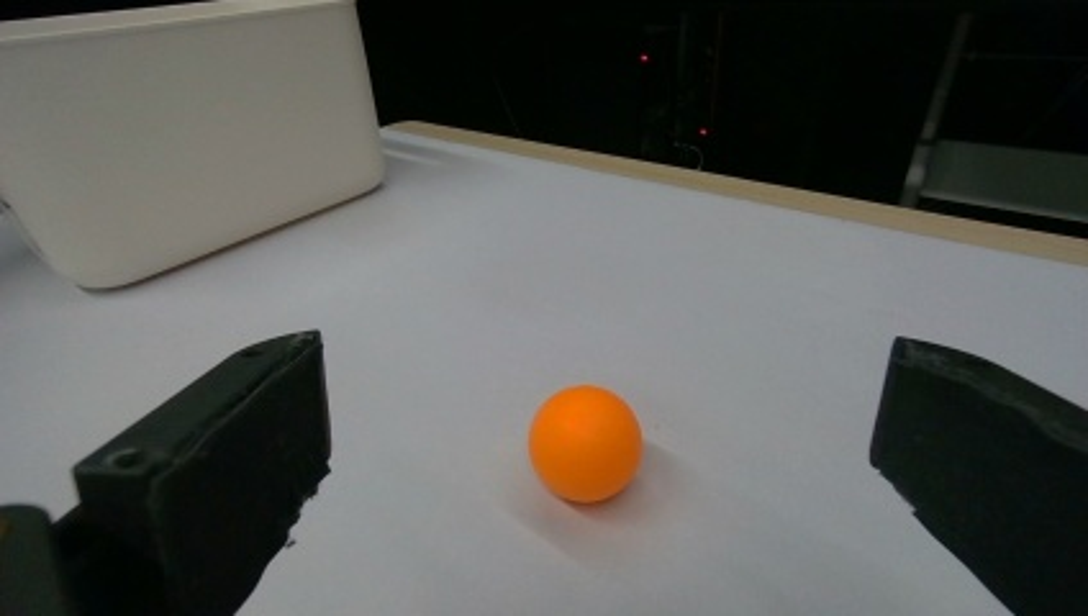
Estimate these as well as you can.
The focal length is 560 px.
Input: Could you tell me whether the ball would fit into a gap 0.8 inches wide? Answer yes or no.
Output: no
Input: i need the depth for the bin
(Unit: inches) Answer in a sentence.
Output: Seen from the camera, the bin lies at a depth of 13.6 inches.
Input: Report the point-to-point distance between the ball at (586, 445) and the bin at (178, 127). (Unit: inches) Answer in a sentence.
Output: A straight line from the ball to the bin would be 13.1 inches long.
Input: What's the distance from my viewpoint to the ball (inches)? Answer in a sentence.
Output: By my estimate, the ball is 7.3 inches from the camera.
